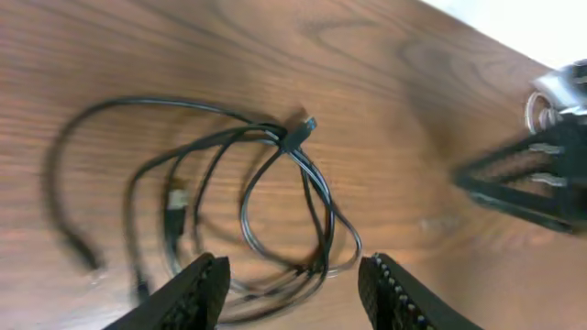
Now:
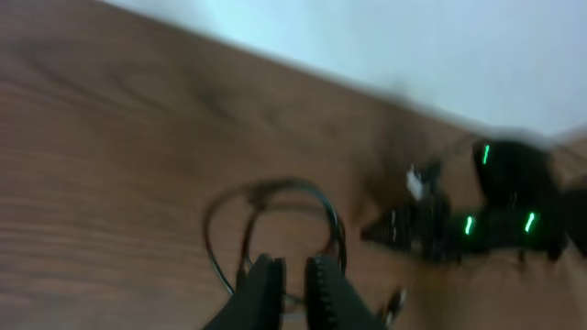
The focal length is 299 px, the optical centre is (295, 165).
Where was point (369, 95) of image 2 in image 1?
out of view
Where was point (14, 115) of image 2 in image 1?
out of view
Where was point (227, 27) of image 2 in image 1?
out of view
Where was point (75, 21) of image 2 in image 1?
out of view
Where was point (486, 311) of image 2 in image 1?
[506, 288]
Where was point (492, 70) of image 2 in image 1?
out of view
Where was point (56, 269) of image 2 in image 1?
out of view
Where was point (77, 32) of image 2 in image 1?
out of view
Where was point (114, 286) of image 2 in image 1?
out of view
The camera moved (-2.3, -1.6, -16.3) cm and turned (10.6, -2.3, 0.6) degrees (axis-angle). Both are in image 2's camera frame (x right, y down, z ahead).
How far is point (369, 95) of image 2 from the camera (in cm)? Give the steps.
Same point in image 1: out of view, so can't triangulate
Depth ≈ 56.4 cm
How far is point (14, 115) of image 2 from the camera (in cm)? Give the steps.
Same point in image 1: out of view, so can't triangulate
Depth ≈ 29.8 cm
